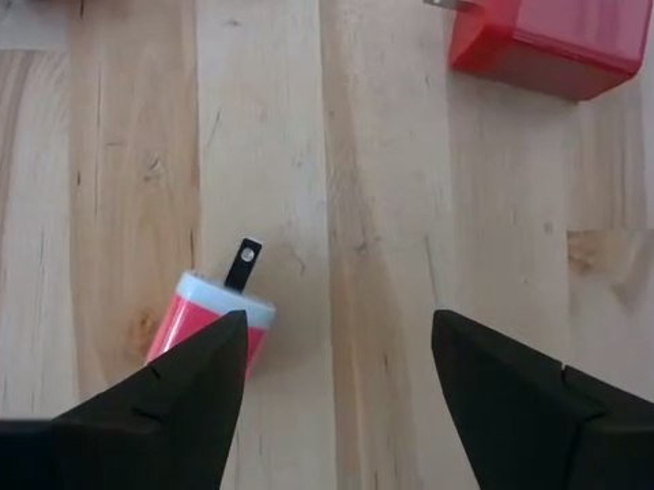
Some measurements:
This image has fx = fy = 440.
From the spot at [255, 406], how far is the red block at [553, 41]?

approximately 15.2 cm

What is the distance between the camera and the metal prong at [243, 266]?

approximately 14.3 cm

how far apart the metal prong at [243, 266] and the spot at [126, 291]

approximately 4.0 cm

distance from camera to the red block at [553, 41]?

approximately 14.1 cm

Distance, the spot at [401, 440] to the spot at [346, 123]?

approximately 11.3 cm

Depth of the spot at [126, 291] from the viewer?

approximately 14.3 cm

